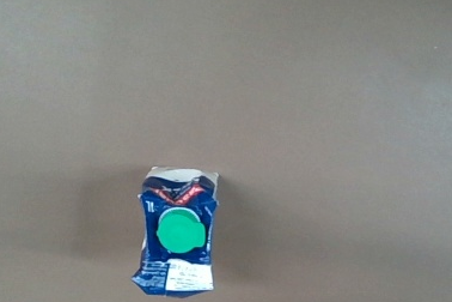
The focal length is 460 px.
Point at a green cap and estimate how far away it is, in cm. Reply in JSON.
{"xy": [181, 231], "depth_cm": 34.0}
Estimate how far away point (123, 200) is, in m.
0.527
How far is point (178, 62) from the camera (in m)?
0.497
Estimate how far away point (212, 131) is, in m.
0.515
